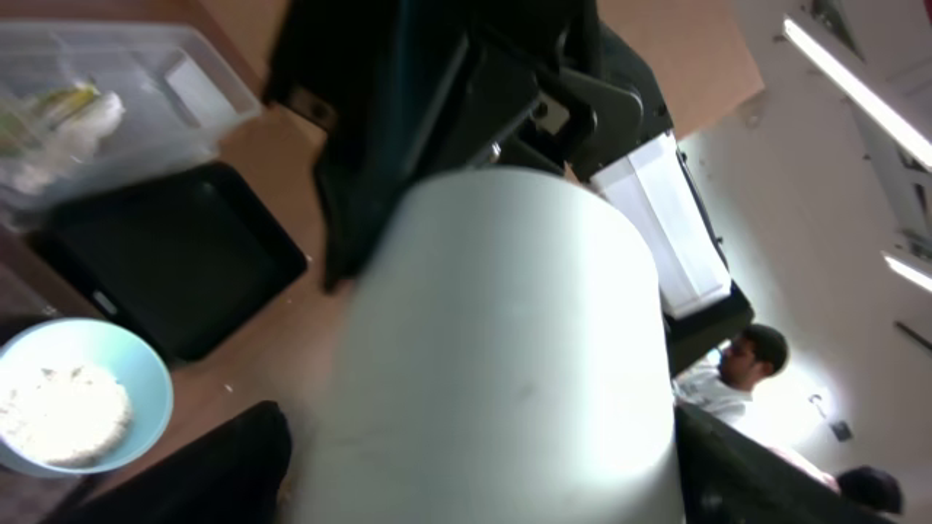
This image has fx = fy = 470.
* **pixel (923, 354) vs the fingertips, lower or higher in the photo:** higher
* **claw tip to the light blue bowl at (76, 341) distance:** 43.0 cm
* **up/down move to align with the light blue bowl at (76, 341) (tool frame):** down by 15.3 cm
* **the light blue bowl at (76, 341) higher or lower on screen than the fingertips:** higher
